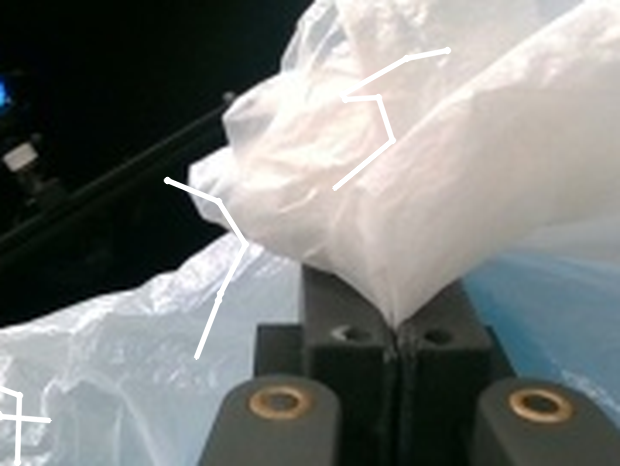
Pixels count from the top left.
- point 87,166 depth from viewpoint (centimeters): 110.6
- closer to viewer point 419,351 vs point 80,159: point 419,351
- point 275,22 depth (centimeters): 118.4
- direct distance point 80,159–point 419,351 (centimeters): 108.3
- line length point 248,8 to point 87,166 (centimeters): 34.9
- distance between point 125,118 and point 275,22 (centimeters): 28.6
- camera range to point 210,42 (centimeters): 114.4
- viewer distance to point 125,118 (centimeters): 111.2
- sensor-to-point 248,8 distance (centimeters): 115.9
